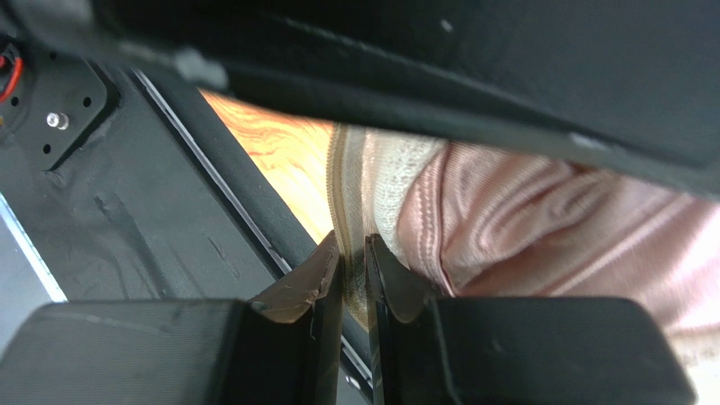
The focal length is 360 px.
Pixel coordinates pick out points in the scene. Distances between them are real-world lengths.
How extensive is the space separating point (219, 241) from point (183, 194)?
3.5cm

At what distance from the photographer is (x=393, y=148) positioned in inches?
5.13

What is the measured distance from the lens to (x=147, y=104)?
0.693 feet

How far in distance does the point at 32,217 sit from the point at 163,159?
0.102m

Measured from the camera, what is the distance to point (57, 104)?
218 millimetres

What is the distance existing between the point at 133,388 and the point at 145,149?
0.700 feet

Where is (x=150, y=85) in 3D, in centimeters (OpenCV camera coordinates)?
(-12.2, -6.9, 21.5)

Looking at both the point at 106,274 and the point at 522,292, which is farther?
the point at 106,274

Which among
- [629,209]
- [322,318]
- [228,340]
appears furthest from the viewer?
[629,209]

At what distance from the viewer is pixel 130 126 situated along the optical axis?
21.4 centimetres

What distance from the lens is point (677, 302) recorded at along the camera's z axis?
0.147 metres

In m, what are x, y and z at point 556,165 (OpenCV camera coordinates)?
(0.086, -0.016, 0.155)

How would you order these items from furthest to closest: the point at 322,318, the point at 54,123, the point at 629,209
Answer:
the point at 54,123
the point at 629,209
the point at 322,318

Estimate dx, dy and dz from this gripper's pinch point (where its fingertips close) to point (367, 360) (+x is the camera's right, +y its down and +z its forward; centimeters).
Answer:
(0.7, 6.2, 3.1)

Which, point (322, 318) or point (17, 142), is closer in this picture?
point (322, 318)

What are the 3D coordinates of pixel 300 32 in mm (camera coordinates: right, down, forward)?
(-5, -16, 35)

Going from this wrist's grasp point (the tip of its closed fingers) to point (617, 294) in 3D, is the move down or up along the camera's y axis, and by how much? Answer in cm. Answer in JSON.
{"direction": "down", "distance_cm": 2.2}

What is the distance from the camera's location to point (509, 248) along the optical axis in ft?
0.533

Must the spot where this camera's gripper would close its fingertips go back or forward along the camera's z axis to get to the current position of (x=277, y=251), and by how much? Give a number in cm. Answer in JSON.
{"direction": "forward", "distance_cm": 4.4}

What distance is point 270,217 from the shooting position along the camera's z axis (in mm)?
195

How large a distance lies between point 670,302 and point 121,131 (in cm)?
28.9

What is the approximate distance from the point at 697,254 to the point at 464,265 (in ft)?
0.295

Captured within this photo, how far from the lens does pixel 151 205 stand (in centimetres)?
20.8

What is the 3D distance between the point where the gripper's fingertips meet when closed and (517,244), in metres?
0.074

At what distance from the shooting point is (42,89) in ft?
0.726

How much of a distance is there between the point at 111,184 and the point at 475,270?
0.211 meters
